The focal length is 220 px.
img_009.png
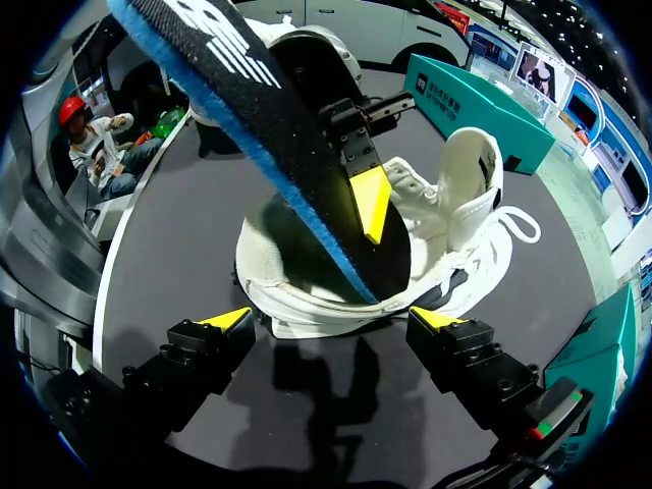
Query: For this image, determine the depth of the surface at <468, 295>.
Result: about 16.6 cm
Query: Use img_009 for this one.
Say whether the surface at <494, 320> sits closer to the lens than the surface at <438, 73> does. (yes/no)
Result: yes
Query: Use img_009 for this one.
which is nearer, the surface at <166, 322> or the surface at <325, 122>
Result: the surface at <325, 122>
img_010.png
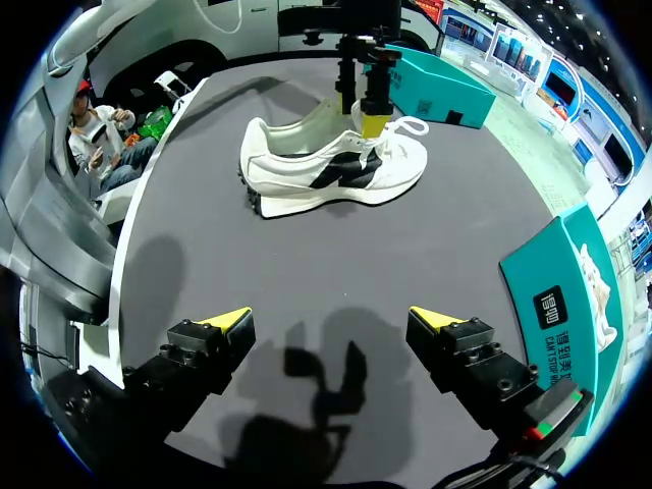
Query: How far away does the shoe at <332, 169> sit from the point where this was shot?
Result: about 24.9 cm
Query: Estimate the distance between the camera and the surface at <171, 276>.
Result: about 24.1 cm
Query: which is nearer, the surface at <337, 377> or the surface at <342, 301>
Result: the surface at <337, 377>
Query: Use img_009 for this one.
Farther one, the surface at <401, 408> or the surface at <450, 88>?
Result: the surface at <450, 88>
